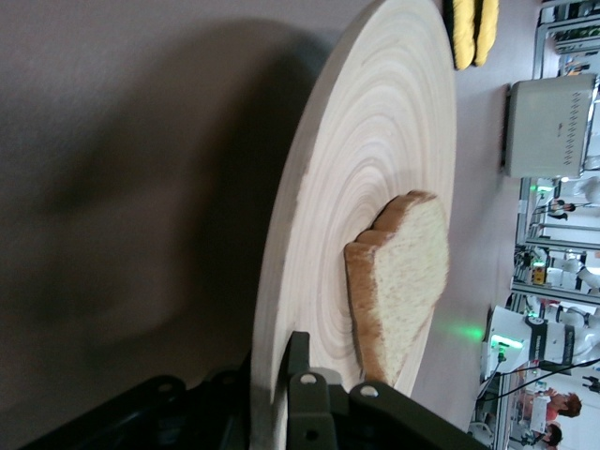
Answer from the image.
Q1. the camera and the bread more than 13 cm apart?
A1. Yes

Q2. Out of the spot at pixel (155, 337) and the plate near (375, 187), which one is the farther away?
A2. The plate near (375, 187)

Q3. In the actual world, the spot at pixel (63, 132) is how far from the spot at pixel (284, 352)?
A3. 10.1 cm

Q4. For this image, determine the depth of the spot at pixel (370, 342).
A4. 24.1 cm

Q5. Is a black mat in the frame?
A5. No

